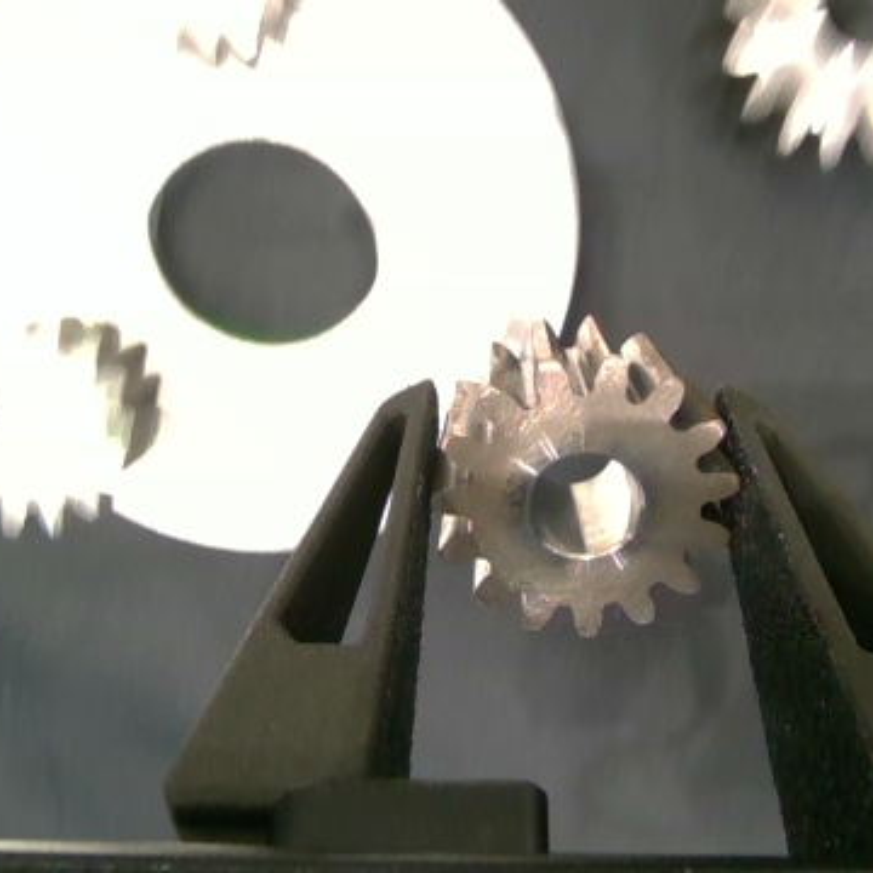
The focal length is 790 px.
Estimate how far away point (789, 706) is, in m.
0.088
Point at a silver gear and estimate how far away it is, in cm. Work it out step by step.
Location: (580, 537)
Edges: (445, 457), (723, 497)
Apparent span = √((723 - 445)² + (497 - 457)²) = 281 px
Real span ≈ 3.8 cm
Depth = focal length × real span / apparent span = 790 × 3.8 / 281 = 10.7 cm
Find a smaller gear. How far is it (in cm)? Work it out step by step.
Location: (30, 408)
Edges: (30, 328), (30, 512)
Apparent span = 512 - 328 = 184 px
Real span ≈ 3.7 cm
Depth = focal length × real span / apparent span = 790 × 3.7 / 184 = 15.9 cm
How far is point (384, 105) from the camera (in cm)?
17.4
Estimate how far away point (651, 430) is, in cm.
10.5
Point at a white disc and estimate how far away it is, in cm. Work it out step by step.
Location: (401, 86)
Edges: (253, 69), (253, 549)
Apparent span = 549 - 69 = 480 px
Real span ≈ 11.1 cm
Depth = focal length × real span / apparent span = 790 × 11.1 / 480 = 18.3 cm
